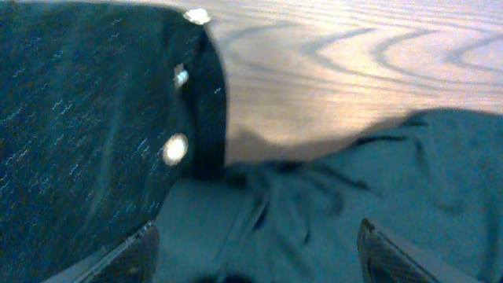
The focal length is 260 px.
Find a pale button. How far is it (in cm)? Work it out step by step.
Pixel: (175, 148)
Edge pixels: (164, 160), (186, 138)
Span in pixels = sqrt((186 - 164)^2 + (160 - 138)^2) = 31 px
Real span ≈ 2.8 cm
Depth = focal length * real span / span in pixels = 260 * 2.8 / 31 = 23.5 cm
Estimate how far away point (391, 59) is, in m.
0.332
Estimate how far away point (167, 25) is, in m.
0.250
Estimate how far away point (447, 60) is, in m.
0.338
